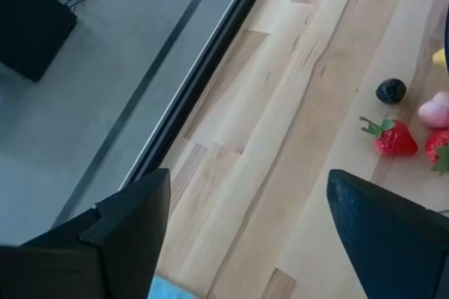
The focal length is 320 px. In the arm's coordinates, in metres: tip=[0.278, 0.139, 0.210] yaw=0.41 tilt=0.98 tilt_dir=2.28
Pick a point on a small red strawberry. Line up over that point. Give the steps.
Small red strawberry: at (395, 142)
Spot straight below the gripper: (332, 267)
Gap right in the picture ≈ 0.073 m
Gap up in the picture ≈ 0.090 m
Picture right, in the arm's axes = (cos(yaw), sin(yaw)) = (cos(0.41), sin(0.41)) = (0.917, 0.399)
Picture up, in the arm's axes = (-sin(yaw), cos(yaw)) = (-0.399, 0.917)
Move = gap right * picture right + gap up * picture up = 0.073 * (0.917, 0.399) + 0.090 * (-0.399, 0.917) = (0.031, 0.112) m
New position = tip + move = (0.278, 0.139) + (0.031, 0.112) = (0.309, 0.251) m
Distance to move = sqrt(0.031^2 + 0.112^2) = 0.116 m
Lined up before moving (within 0.02 m)? 0.116 >= 0.02, so no
